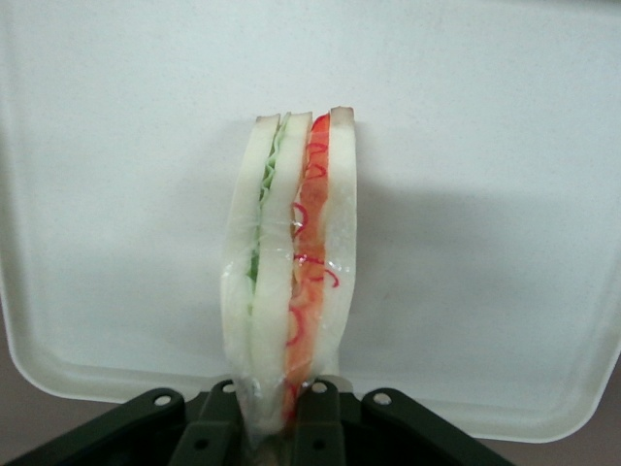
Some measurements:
> Is the distance from the camera to the sandwich seen at (291, 282) greater than the distance to the tray seen at (485, 194)? Return a boolean.
False
> Is the distance from the camera to the spot at (96, 183) greater than the distance to the spot at (220, 440)? Return a boolean.
True
> What distance is the spot at (591, 282) from the camera at, in centimetres? Tell me briefly.
Roughly 22.2 cm.
